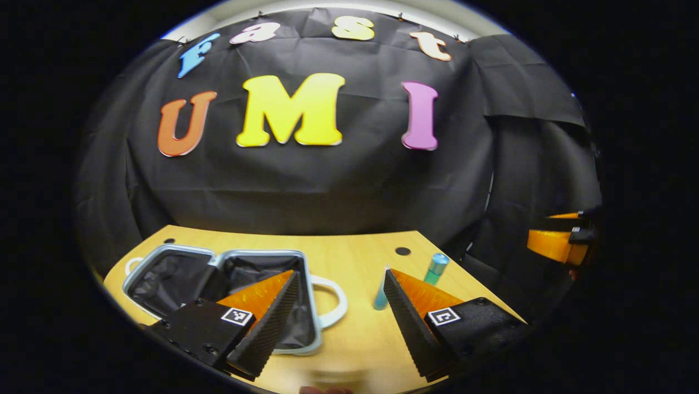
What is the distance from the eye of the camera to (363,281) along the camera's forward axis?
1.251 feet

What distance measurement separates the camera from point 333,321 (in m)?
0.24

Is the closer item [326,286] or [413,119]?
[326,286]

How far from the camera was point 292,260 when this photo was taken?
0.37 m

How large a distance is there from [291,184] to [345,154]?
0.654 feet

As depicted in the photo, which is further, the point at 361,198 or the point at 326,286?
the point at 361,198

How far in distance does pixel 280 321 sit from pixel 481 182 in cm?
89.6

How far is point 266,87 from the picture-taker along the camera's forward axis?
419mm

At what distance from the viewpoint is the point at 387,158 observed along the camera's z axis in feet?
1.83

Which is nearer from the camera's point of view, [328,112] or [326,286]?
[326,286]

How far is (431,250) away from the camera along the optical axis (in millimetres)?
514

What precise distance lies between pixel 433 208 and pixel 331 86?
2.036 feet

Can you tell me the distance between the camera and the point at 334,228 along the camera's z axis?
0.60m

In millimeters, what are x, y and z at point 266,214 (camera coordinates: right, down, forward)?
(-277, 65, 540)

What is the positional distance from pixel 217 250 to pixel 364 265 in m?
0.46

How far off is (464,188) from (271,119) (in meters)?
0.79

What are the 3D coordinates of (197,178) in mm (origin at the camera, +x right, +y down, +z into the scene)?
(-542, -76, 454)

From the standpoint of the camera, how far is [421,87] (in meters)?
0.50

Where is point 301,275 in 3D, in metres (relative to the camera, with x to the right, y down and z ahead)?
(-0.097, 0.183, 0.319)

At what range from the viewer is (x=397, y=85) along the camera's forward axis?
49.4 cm

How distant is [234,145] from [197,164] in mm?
183
